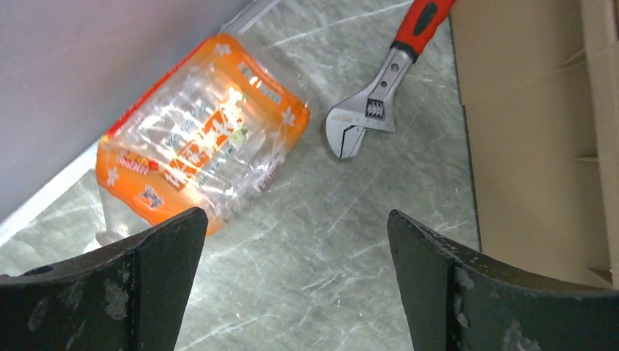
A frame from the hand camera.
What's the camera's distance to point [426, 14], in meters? 0.307 meters.
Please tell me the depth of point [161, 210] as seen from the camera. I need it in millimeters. 215 millimeters.
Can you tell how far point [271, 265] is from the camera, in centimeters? 29.7 centimeters.
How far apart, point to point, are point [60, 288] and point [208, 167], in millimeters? 166 millimeters.
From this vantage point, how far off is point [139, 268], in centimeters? 9.1 centimeters.
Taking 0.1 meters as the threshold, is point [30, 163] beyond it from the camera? Yes.
